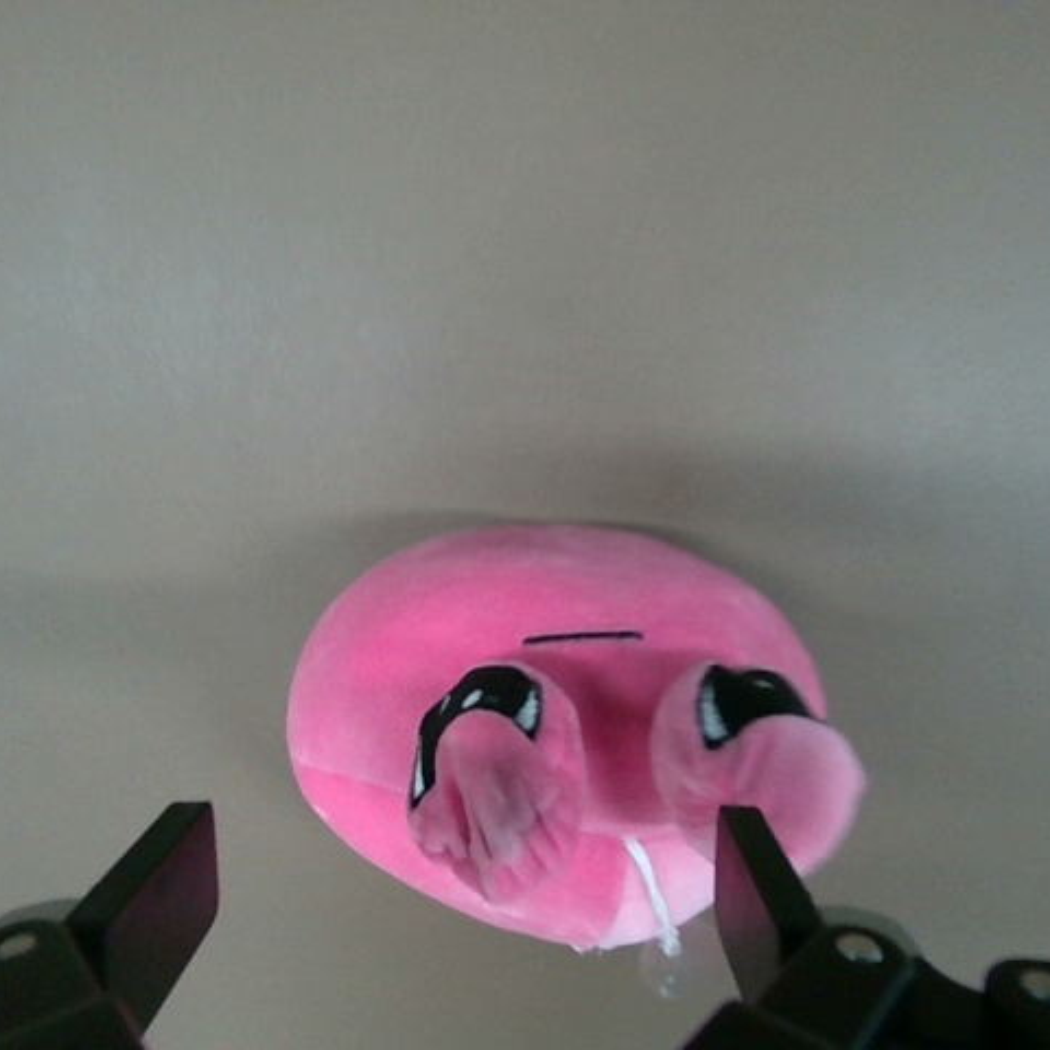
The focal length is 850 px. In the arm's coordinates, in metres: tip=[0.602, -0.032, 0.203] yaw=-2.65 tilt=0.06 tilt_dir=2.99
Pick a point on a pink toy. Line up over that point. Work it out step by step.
Pink toy: pixel (534, 705)
Where the gripper would land: (467, 800)
Gap right in the picture ≈ 0.016 m
Gap up in the picture ≈ 0.017 m
Picture right, in the arm's axes = (cos(yaw), sin(yaw)) = (cos(-2.65), sin(-2.65)) = (-0.882, -0.472)
Picture up, in the arm's axes = (-sin(yaw), cos(yaw)) = (0.472, -0.882)
Move = gap right × picture right + gap up × picture up = 0.016 × (-0.882, -0.472) + 0.017 × (0.472, -0.882) = (-0.006, -0.023) m
Target = tip + move = (0.602, -0.032) + (-0.006, -0.023) = (0.596, -0.055) m
Length of the move = √((-0.006)² + (-0.023)²) = 0.024 m
Lined up before the move (within 0.02 m)? 0.024 ≥ 0.02, so no
